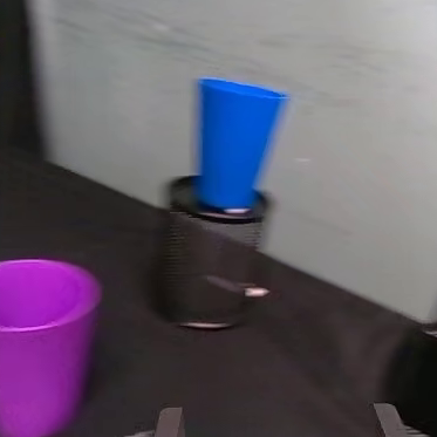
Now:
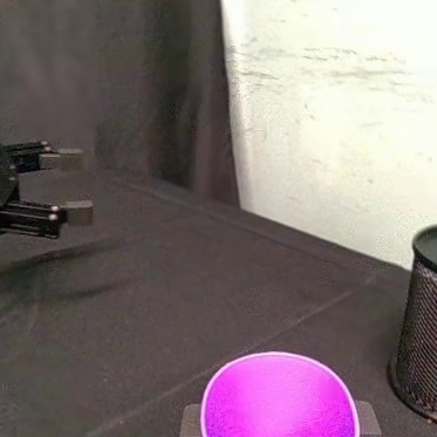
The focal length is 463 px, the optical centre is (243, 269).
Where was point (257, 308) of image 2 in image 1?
[49, 245]
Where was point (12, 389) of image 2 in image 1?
out of view
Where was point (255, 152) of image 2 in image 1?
[64, 104]
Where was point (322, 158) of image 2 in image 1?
[130, 118]
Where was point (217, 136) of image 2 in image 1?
[21, 81]
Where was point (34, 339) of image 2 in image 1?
out of view
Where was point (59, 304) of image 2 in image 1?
out of view
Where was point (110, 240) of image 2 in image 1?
out of view
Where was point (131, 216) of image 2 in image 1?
out of view
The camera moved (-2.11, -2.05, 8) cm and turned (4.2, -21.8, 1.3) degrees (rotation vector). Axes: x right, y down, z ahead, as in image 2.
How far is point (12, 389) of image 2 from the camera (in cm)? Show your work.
In image 1: out of view, so can't triangulate
Estimated depth ≈ 30.3 cm
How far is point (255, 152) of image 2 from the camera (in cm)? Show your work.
In image 1: (64, 104)
Lens distortion: small
Without the rotation = (64, 104) rotated by (-4.2, 21.8, -1.3) degrees = (247, 153)
Disparity in x = 247 − 255 = -8 px, too small to triangulate
Estimated depth ≈ 100.2 cm
